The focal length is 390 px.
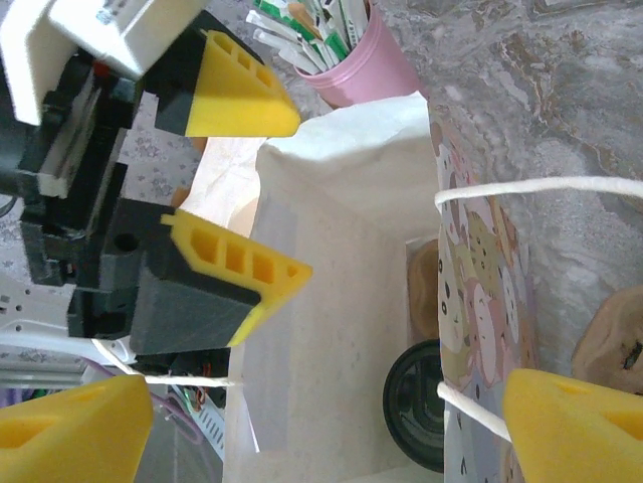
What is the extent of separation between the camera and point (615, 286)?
0.34 meters

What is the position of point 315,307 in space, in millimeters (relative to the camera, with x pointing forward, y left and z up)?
(281, 5, -47)

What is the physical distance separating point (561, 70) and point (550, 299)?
10.07 inches

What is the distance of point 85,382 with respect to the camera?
79.8 centimetres

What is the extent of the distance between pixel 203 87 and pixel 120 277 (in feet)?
0.39

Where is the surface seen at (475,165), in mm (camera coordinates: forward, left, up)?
(454, -177, 89)

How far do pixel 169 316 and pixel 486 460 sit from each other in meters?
0.14

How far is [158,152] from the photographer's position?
0.77 metres

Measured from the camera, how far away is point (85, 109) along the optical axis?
0.423ft

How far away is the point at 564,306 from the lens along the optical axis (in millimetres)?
360

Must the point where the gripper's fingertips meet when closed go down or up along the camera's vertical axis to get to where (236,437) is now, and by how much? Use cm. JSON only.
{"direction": "down", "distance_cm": 6.5}

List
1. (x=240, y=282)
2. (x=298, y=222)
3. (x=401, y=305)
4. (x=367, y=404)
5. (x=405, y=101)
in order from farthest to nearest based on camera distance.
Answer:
1. (x=401, y=305)
2. (x=367, y=404)
3. (x=298, y=222)
4. (x=405, y=101)
5. (x=240, y=282)

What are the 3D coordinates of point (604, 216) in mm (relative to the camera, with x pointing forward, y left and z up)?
(363, -263, 23)

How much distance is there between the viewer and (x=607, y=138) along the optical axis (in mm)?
382

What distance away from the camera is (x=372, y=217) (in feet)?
1.16

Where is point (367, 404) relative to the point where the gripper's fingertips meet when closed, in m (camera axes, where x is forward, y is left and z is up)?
(0.217, -0.034, -0.093)

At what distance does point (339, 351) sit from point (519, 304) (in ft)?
0.47

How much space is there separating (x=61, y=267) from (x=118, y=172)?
43mm

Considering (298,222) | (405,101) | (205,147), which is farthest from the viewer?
(205,147)

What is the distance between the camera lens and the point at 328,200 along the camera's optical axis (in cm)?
30.6

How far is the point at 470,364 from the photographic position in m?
0.17

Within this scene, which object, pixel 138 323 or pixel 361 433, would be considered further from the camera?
pixel 361 433

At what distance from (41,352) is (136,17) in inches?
34.65

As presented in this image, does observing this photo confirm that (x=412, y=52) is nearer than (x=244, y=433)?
No

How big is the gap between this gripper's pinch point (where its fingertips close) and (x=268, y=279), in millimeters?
54

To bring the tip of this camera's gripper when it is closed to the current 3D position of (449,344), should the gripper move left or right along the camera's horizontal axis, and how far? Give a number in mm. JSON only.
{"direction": "right", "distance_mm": 49}

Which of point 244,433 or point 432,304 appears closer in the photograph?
point 244,433
